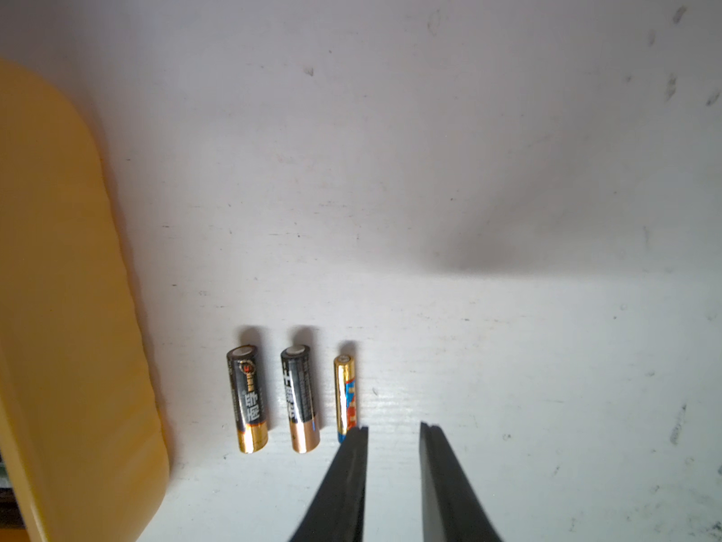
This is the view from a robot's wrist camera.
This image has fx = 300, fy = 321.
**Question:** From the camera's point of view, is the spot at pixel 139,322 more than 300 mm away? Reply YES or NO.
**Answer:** NO

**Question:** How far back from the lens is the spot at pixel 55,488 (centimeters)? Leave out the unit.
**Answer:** 11.3

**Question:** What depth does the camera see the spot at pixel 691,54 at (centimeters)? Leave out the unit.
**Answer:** 10.9

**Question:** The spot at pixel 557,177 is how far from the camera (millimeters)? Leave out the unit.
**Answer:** 124

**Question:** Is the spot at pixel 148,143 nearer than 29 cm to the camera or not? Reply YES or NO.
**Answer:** YES

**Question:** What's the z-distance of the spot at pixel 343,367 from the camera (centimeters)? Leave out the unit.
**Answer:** 14.6

